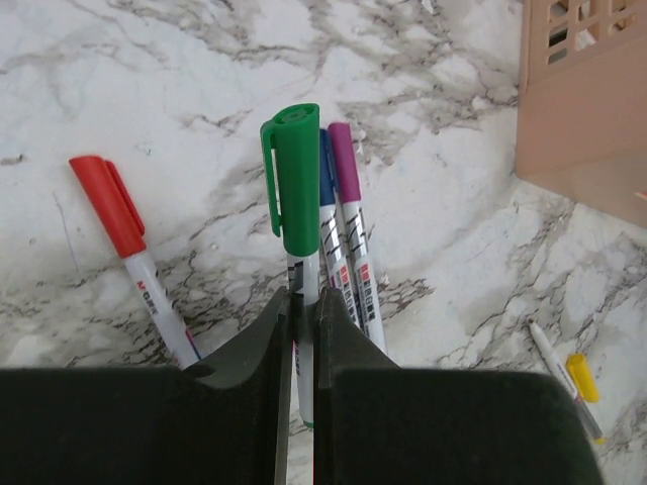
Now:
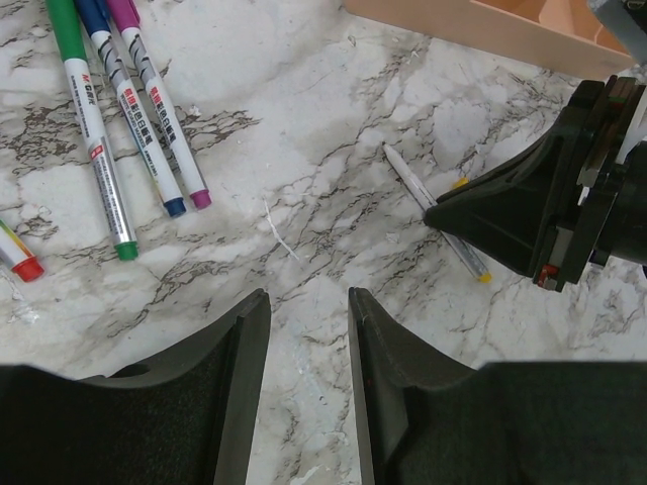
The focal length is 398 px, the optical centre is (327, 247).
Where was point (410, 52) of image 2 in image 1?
[558, 217]
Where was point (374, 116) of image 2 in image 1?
[521, 285]
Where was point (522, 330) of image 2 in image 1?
out of view
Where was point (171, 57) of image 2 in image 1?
[375, 222]
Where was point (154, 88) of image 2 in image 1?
[365, 265]
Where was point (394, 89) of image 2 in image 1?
[540, 256]
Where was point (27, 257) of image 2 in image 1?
hidden
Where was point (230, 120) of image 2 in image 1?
[411, 289]
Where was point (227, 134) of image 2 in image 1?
[407, 304]
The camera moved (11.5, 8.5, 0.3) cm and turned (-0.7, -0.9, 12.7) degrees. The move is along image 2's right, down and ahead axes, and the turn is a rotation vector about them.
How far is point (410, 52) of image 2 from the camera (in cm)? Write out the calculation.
Same point in image 1: (558, 217)
Lens distortion: small
Corrected for the turn = (558, 217) rotated by (0.7, 0.9, -12.7) degrees = (554, 161)
Disparity in x = 554 - 410 = 144 px
Pixels from centre = 554 - 327 = 227 px
Depth = (focal length * move right - pixels from centre * move ahead) / disparity = (398 * 11.5 - 227 * 0.3) / 144 = (4577 - 68.1) / 144 = 4508.9 / 144 = 31.3 cm
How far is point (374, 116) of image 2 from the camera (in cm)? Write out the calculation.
Same point in image 1: (521, 285)
Lens distortion: small
Corrected for the turn = (521, 285) rotated by (0.7, 0.9, -12.7) degrees = (532, 236)
Disparity in x = 532 - 374 = 158 px
Pixels from centre = 532 - 327 = 205 px
Depth = (focal length * move right - pixels from centre * move ahead) / disparity = (398 * 11.5 - 205 * 0.3) / 158 = (4577 - 61.5) / 158 = 4515.5 / 158 = 28.6 cm
